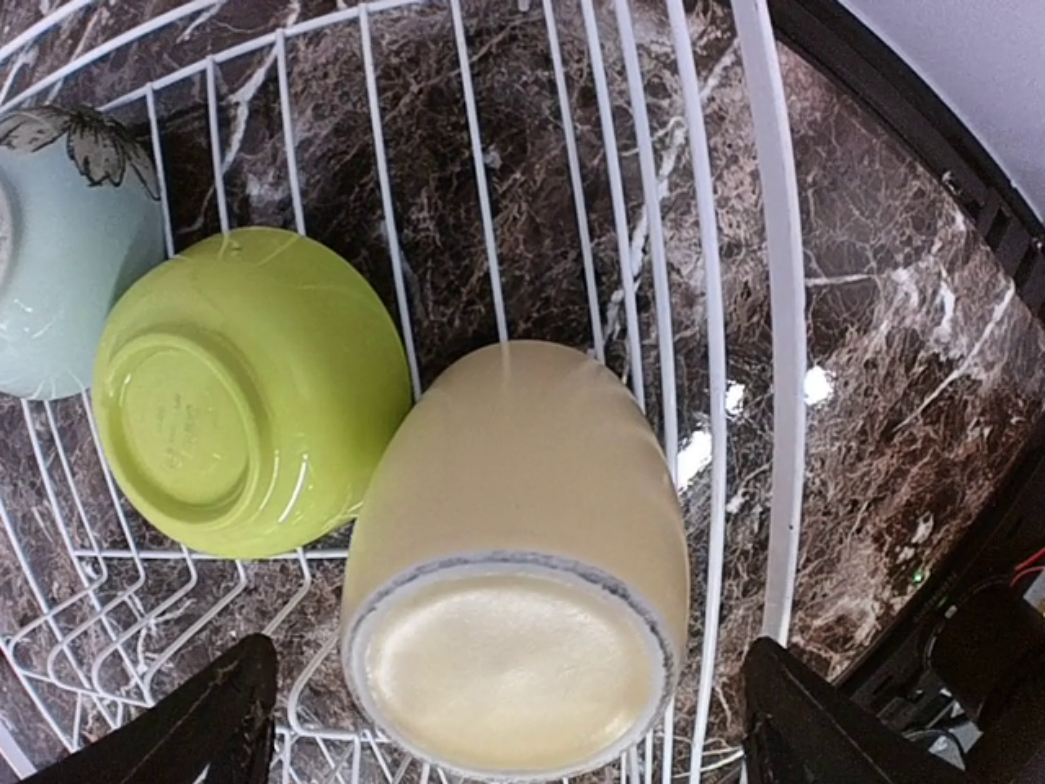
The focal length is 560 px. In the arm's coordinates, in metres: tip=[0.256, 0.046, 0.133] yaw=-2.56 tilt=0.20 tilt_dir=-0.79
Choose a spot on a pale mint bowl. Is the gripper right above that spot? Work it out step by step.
Pale mint bowl: at (82, 219)
Going straight down, the gripper lands at: (509, 677)
Gap right in the image: about -0.139 m
Gap up in the image: about 0.095 m
Image right, in the arm's axes = (cos(yaw), sin(yaw)) = (cos(-2.56), sin(-2.56)) = (-0.836, -0.549)
Image up, in the arm's axes = (-sin(yaw), cos(yaw)) = (0.549, -0.836)
Move = gap right * image right + gap up * image up = -0.139 * (-0.836, -0.549) + 0.095 * (0.549, -0.836) = (0.168, -0.003) m
Target = tip + move = (0.256, 0.046) + (0.168, -0.003) = (0.424, 0.043) m
Length of the move = sqrt(0.168^2 + (-0.003)^2) = 0.168 m
Lined up (within 0.02 m)? 0.168 >= 0.02, so no
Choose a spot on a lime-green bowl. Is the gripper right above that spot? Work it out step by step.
Lime-green bowl: at (252, 379)
Going straight down, the gripper lands at: (509, 677)
Gap right in the image: about -0.067 m
Gap up in the image: about 0.045 m
Image right, in the arm's axes = (cos(yaw), sin(yaw)) = (cos(-2.56), sin(-2.56)) = (-0.836, -0.549)
Image up, in the arm's axes = (-sin(yaw), cos(yaw)) = (0.549, -0.836)
Move = gap right * image right + gap up * image up = -0.067 * (-0.836, -0.549) + 0.045 * (0.549, -0.836) = (0.081, -0.001) m
Target = tip + move = (0.256, 0.046) + (0.081, -0.001) = (0.337, 0.045) m
Length of the move = sqrt(0.081^2 + (-0.001)^2) = 0.081 m
Lined up (within 0.02 m)? 0.081 >= 0.02, so no
